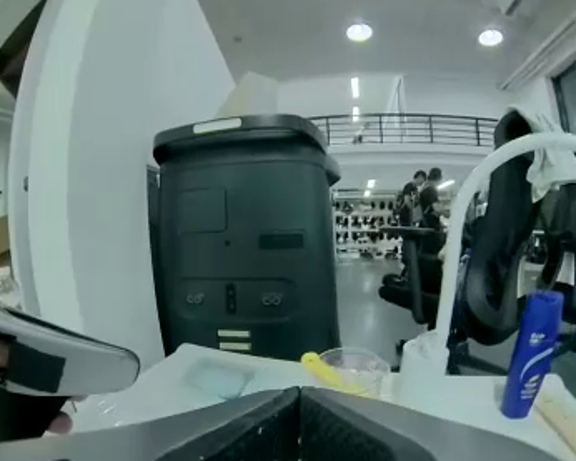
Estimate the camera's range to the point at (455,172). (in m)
5.267 m

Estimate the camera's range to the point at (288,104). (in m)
6.215 m

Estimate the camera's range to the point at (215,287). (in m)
0.681 m

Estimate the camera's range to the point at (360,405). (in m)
0.077 m

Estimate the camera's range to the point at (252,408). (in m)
0.077 m

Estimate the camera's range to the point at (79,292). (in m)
0.438 m

